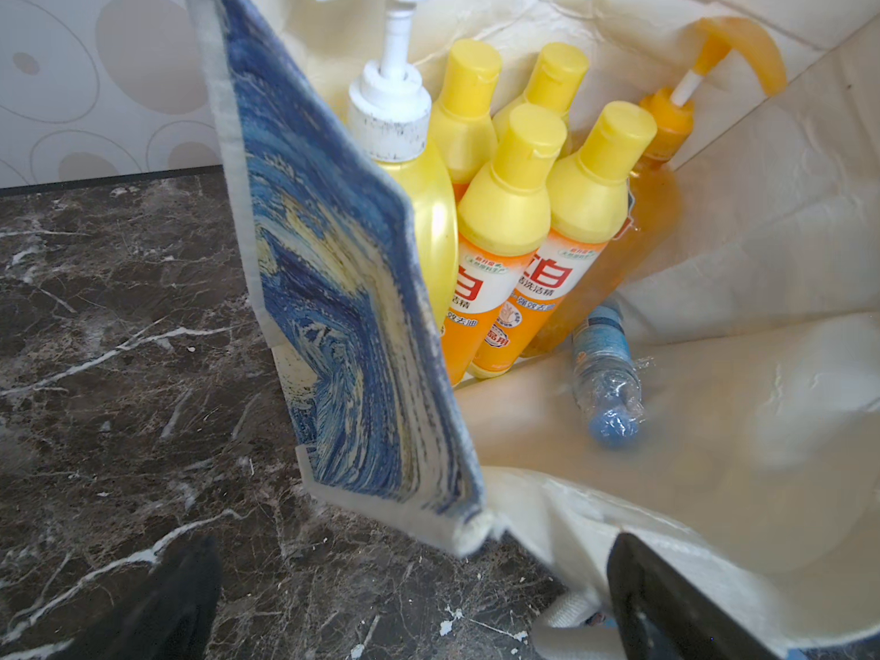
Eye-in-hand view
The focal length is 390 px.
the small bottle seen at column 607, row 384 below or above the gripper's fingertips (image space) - above
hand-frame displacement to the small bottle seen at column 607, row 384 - right: 15.3 cm, then down: 8.0 cm, then forward: 19.2 cm
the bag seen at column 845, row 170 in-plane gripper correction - right: 23.7 cm, then up: 6.9 cm
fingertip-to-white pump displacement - left: 0.9 cm, then up: 9.8 cm, then forward: 11.1 cm
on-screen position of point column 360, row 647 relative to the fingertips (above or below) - below
